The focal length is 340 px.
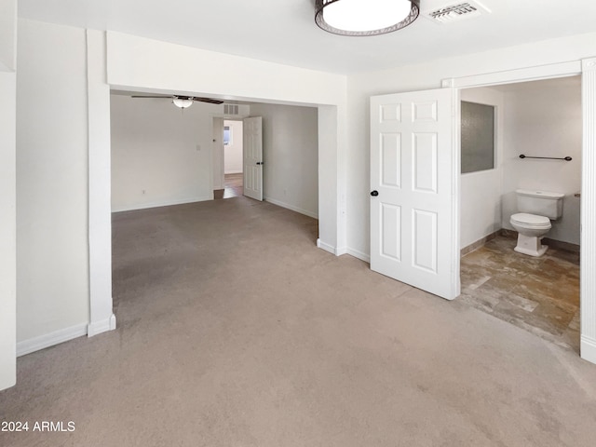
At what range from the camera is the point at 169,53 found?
2598 mm

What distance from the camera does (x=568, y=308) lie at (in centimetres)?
286

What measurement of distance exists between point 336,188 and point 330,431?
115 inches

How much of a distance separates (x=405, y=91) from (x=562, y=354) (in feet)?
8.35

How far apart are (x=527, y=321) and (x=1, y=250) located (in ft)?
11.1

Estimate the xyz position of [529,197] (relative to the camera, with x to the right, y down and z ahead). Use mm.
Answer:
(3012, -333, 4398)

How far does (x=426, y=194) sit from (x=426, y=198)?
0.04 m

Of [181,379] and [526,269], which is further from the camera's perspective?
[526,269]

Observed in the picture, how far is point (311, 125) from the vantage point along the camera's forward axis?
6.20m

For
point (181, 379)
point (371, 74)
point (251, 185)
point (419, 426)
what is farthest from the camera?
point (251, 185)

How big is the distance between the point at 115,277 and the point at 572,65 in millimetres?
4298

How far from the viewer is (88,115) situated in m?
2.35

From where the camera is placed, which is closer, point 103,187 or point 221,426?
point 221,426

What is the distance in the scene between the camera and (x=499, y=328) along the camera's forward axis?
260cm

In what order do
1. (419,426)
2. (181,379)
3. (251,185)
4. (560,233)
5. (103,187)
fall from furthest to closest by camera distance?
(251,185) > (560,233) > (103,187) > (181,379) > (419,426)

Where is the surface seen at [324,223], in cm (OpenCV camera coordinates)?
(35, 1, 446)

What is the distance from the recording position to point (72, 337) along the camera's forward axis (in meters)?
2.47

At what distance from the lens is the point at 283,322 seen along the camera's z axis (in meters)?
2.71

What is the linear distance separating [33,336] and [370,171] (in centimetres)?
324

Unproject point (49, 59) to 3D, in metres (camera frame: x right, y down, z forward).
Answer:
(-1.62, -1.07, 2.21)

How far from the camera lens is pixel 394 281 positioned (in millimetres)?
3475

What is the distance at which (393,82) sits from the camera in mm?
3459
